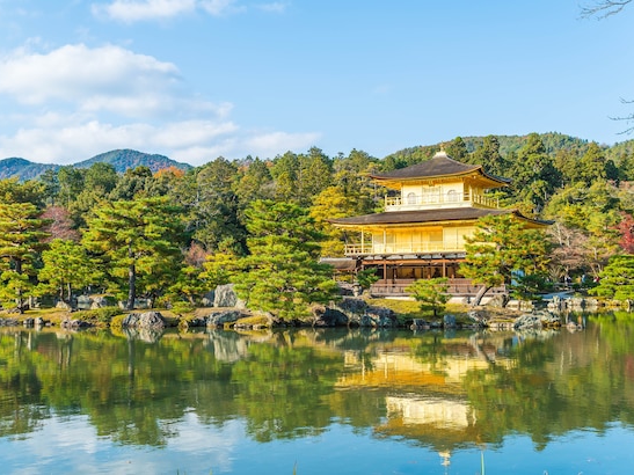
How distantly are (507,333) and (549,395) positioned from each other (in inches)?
421

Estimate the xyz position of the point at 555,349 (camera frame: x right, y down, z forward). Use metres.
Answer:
(6.17, 2.89, 16.12)

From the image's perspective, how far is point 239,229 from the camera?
139 feet

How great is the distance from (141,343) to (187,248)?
71.1 ft

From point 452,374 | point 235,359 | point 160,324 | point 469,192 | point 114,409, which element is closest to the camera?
point 114,409

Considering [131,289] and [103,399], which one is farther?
[131,289]

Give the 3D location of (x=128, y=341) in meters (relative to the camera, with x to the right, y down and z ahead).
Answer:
(-5.94, 3.26, 19.31)

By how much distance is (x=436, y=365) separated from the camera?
1359 centimetres

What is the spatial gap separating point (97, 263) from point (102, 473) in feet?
67.7

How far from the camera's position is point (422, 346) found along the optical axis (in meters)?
17.1

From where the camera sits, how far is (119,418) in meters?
8.97

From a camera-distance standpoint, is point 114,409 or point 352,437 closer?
point 352,437

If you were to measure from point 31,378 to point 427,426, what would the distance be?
27.4ft

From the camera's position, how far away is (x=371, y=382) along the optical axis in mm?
11540

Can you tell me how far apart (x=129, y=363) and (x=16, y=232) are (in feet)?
54.2

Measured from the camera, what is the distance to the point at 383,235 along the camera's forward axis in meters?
29.9

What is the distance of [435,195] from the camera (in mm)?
30194

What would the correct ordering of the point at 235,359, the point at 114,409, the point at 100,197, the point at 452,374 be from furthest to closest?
the point at 100,197 > the point at 235,359 > the point at 452,374 > the point at 114,409

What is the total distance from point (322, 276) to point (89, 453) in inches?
599

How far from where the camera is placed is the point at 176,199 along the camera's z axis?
43.9 metres

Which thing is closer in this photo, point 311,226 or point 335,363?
point 335,363

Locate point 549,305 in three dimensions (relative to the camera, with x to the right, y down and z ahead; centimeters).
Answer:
(1152, 335, 3082)

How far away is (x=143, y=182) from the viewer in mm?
45700
